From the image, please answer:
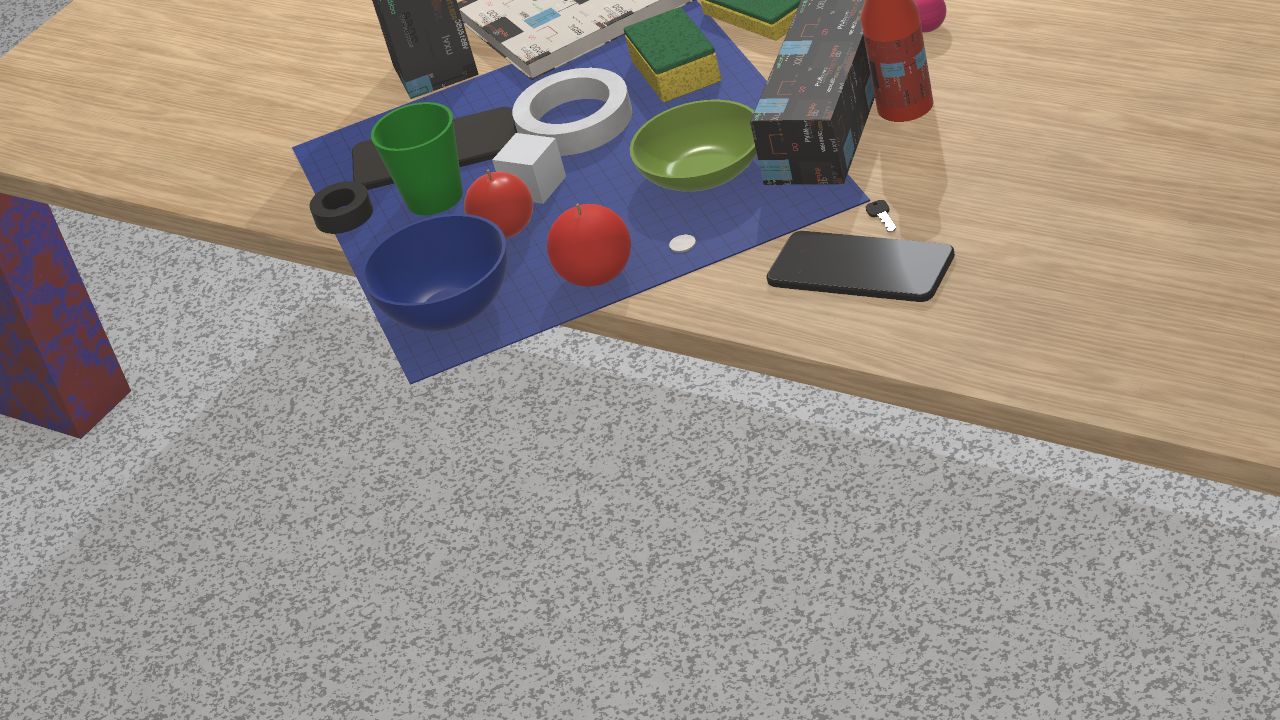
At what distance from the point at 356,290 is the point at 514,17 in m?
1.230

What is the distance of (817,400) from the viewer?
3.164 m

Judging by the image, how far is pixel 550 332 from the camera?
3.400 metres

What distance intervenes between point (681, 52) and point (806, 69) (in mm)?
167

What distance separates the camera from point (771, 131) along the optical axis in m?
2.084

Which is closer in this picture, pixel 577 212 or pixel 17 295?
pixel 577 212

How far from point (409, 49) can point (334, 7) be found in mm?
240

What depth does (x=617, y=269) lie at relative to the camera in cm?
203.8

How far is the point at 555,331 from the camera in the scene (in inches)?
133.81

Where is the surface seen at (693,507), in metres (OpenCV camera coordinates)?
(0.067, 0.185, 3.054)

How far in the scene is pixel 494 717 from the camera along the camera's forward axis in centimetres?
284.4

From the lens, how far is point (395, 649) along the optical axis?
9.739 feet

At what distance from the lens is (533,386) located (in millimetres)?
3313

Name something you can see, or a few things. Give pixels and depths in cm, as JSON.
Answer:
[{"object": "phone", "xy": [861, 266], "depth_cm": 199.4}]

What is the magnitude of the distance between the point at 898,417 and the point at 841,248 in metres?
1.109

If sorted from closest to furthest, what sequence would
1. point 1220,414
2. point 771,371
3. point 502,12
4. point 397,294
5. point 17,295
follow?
1. point 1220,414
2. point 771,371
3. point 397,294
4. point 502,12
5. point 17,295

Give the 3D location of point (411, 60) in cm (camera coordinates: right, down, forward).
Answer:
(-21.9, -28.8, 234.4)

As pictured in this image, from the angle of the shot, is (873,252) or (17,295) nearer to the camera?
(873,252)
